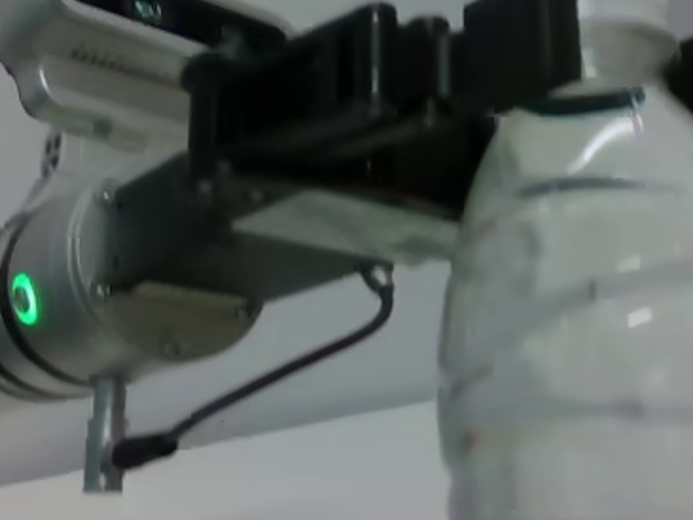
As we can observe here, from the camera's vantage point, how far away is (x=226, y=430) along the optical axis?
0.819 metres

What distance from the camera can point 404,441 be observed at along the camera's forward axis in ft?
2.456

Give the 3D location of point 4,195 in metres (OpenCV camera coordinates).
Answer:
(-0.222, -0.042, 0.758)

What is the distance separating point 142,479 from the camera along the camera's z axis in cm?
73.0

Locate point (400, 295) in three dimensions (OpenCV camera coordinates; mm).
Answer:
(39, 26, 833)

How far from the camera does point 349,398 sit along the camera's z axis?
0.837 meters

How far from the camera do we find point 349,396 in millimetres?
837

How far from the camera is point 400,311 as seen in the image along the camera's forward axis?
0.835 meters

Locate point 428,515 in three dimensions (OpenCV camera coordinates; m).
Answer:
(0.044, 0.136, 0.619)

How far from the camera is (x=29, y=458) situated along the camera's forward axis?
0.790m

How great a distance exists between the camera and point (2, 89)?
746 millimetres

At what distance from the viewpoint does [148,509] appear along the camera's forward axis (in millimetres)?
676
